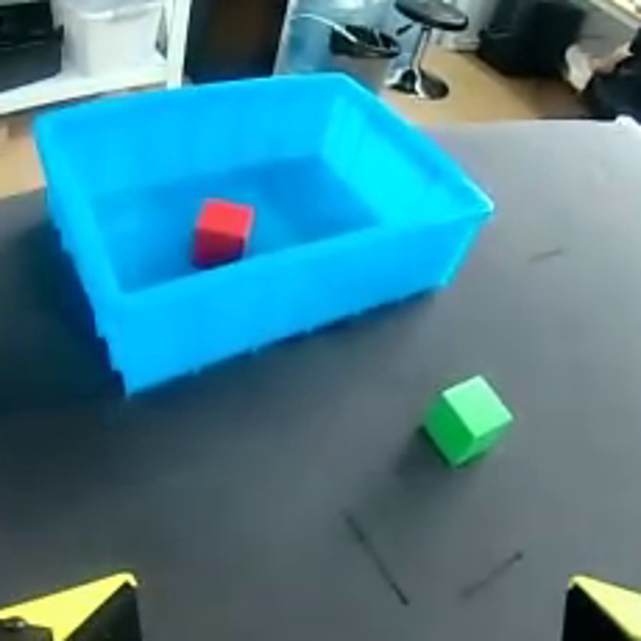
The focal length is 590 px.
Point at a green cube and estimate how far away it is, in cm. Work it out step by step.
Position in the image: (469, 419)
Endpoints: (434, 451), (495, 390)
Span in pixels = sqrt((495 - 434)**2 + (451 - 390)**2) = 86 px
Real span ~ 4.5 cm
Distance from the camera = focal length * real span / span in pixels = 590 * 4.5 / 86 = 30.9 cm
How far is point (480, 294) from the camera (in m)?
0.39
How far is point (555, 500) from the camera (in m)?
0.30
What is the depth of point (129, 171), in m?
0.34
